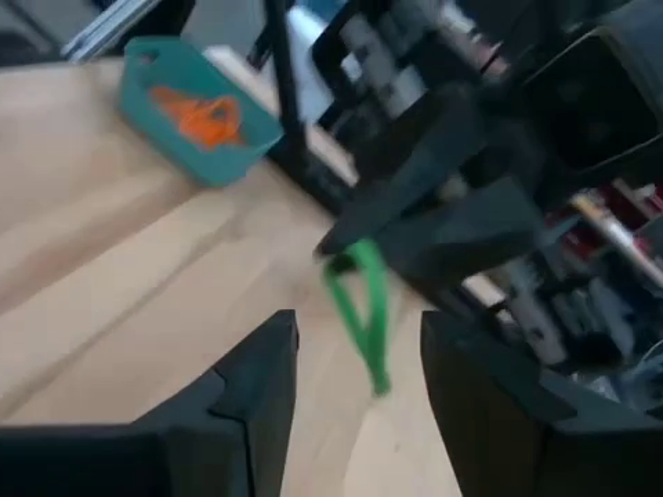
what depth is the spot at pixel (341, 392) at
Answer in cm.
37.5 centimetres
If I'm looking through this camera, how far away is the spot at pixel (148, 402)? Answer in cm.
26.7 centimetres
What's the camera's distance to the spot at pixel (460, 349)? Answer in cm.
8.5 centimetres
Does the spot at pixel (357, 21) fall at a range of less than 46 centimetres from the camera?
Yes
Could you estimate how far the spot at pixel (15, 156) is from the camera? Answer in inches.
12.5 inches
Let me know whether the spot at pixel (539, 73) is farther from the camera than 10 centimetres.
Yes
